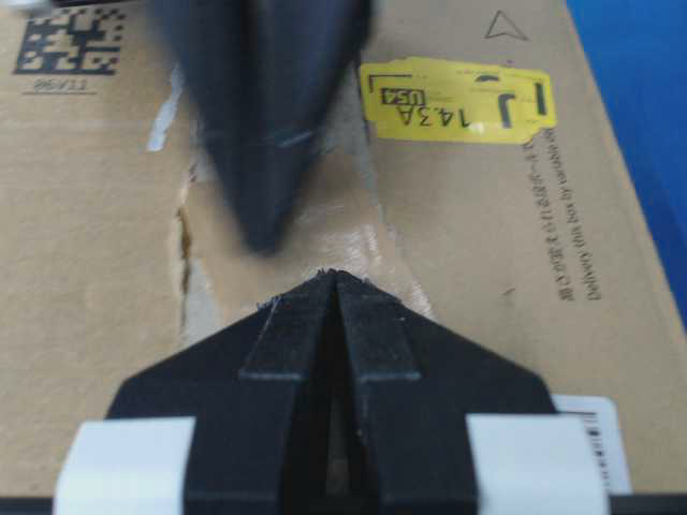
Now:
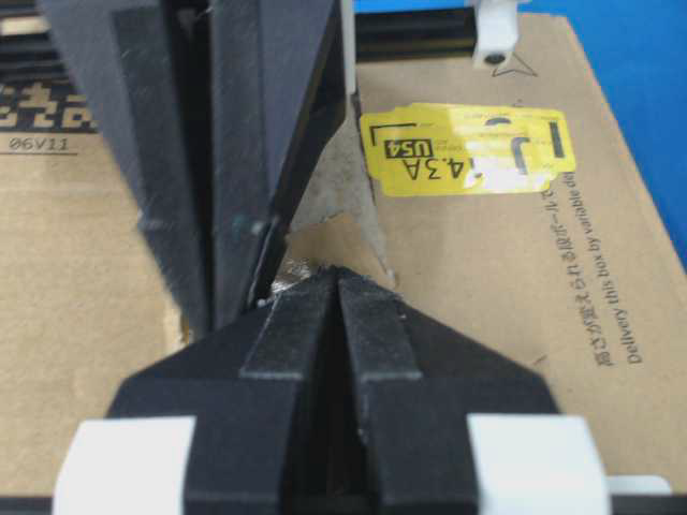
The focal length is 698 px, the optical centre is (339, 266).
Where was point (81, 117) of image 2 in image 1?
[99, 60]
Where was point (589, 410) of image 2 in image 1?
[548, 339]
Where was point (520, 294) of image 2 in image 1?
[494, 234]
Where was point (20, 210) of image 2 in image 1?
[42, 142]
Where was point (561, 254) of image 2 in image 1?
[536, 201]
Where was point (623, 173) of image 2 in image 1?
[600, 131]
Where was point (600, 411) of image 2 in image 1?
[560, 340]
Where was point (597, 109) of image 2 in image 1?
[581, 72]
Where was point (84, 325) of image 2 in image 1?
[96, 244]
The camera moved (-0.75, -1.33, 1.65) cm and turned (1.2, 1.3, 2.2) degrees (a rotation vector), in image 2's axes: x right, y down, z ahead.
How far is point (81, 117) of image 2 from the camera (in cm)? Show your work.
Same point in image 1: (99, 60)
Lens distortion: small
Without the rotation = (99, 60) rotated by (-1.2, -1.3, -2.2) degrees = (75, 84)
Disparity in y = 84 - 117 = -33 px
Pixels from centre = 84 - 266 = -182 px
Depth = (focal length * move down - pixels from centre * move ahead) / disparity = (698 * (-1.33) - (-182) * 1.65) / (-33) = (-928.34 - (-300.3)) / (-33) = -628.04 / (-33) = 19.0 cm
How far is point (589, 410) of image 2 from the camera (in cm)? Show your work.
Same point in image 1: (548, 339)
Lens distortion: small
Without the rotation = (548, 339) rotated by (-1.2, -1.3, -2.2) degrees = (534, 346)
Disparity in y = 346 - 410 = -64 px
Pixels from centre = 346 - 266 = 80 px
Depth = (focal length * move down - pixels from centre * move ahead) / disparity = (698 * (-1.33) - 80 * 1.65) / (-64) = (-928.34 - 132) / (-64) = -1060.34 / (-64) = 16.6 cm
